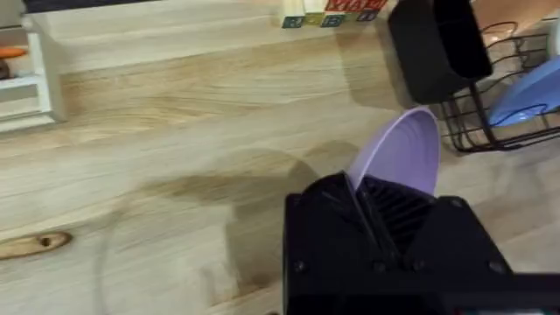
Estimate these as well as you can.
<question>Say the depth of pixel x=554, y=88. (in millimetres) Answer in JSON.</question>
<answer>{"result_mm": 471}</answer>
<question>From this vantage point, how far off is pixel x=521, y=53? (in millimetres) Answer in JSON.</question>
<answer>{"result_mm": 544}</answer>
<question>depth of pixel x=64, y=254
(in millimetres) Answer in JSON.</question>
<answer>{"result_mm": 359}</answer>
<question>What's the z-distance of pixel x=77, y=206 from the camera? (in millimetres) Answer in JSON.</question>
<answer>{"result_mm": 372}</answer>
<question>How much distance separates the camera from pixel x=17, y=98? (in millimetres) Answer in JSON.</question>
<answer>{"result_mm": 375}</answer>
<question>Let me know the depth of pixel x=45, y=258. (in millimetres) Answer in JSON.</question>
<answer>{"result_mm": 355}</answer>
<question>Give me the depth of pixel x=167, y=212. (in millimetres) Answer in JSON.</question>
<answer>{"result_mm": 390}</answer>
